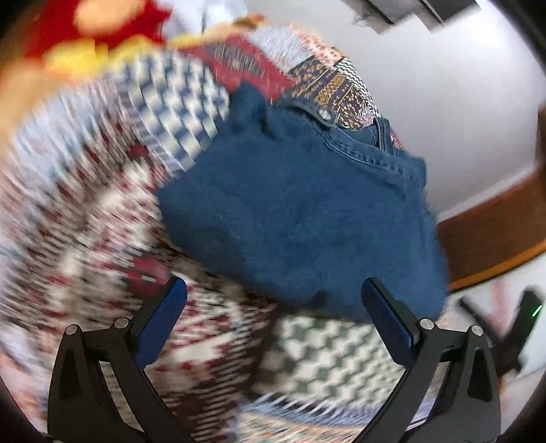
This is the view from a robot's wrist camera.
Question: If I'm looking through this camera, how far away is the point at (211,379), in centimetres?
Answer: 11.7 cm

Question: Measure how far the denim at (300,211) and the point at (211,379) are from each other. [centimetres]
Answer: 14.9 cm

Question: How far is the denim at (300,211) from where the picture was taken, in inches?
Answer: 6.4 in

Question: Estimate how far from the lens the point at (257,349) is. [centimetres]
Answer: 14.0 cm

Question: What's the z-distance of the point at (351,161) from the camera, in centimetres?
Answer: 23.1 cm

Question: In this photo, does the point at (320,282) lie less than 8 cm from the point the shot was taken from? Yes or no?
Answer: No

